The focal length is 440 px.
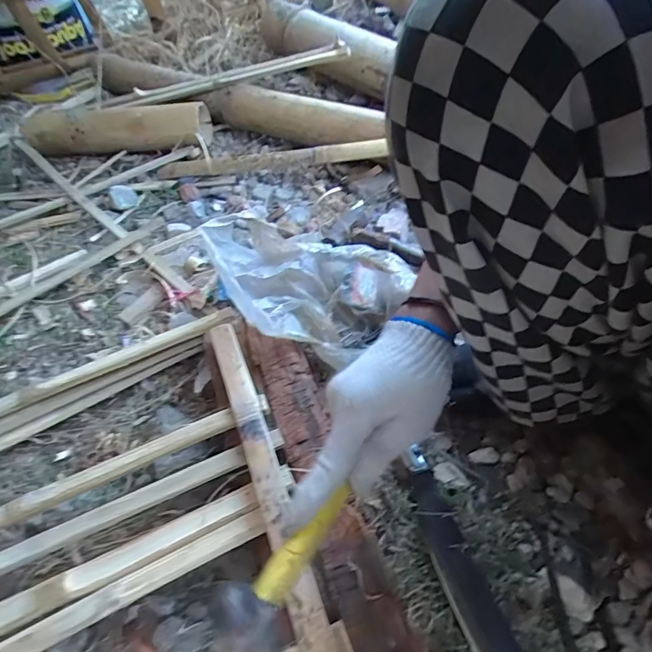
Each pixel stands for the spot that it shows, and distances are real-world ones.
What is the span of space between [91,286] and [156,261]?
10.6 centimetres

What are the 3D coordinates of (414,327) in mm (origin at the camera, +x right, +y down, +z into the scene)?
(71, 1, 352)

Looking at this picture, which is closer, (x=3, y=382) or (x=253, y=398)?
(x=253, y=398)

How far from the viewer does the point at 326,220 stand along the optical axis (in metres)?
0.731

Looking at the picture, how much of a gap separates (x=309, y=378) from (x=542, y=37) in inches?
16.33

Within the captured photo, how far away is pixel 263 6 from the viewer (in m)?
1.077

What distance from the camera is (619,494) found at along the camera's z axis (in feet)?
1.463

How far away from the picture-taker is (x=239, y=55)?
104.6 cm

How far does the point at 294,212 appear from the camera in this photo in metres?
0.770

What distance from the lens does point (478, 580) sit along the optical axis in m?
0.419

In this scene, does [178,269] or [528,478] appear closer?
[528,478]

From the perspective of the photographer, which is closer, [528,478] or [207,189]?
[528,478]

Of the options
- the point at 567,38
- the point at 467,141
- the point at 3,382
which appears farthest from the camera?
the point at 3,382

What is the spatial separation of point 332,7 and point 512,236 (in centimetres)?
119.7

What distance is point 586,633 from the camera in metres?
0.387

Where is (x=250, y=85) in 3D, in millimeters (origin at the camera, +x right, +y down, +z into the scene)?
(-150, -478, 874)

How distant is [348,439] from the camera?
1.015ft

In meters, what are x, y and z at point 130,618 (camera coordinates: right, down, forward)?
(-0.190, 0.285, 0.429)

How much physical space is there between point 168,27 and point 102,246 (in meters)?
0.597

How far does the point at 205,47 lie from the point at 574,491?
112.9cm

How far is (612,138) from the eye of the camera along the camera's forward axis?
174 mm

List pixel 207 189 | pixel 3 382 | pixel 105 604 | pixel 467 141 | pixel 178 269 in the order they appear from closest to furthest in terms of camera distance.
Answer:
pixel 467 141
pixel 105 604
pixel 3 382
pixel 178 269
pixel 207 189

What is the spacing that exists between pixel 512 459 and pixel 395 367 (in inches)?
10.01
